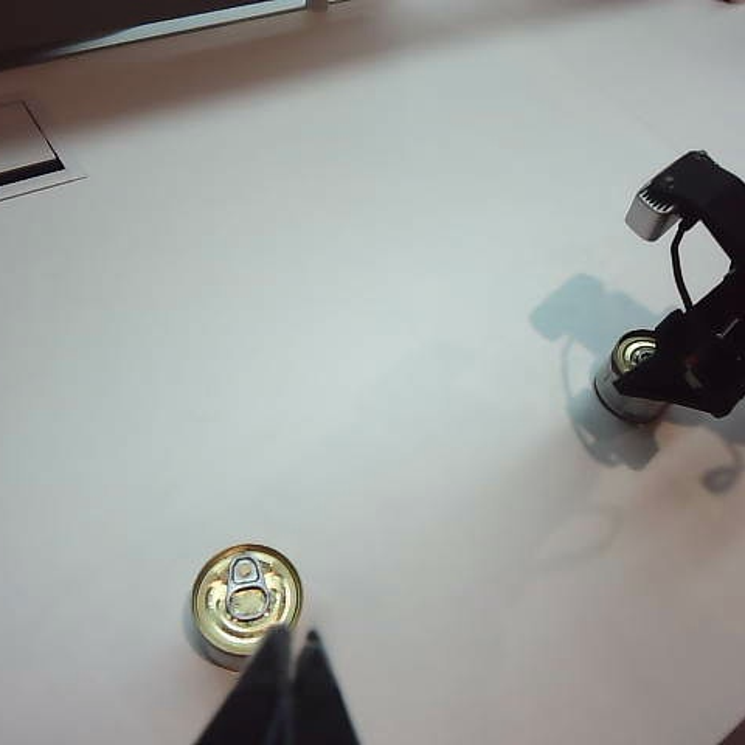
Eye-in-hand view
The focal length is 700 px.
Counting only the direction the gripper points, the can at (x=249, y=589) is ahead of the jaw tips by 6.5 inches.
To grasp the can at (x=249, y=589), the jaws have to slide left.
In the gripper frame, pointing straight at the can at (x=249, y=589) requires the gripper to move down.
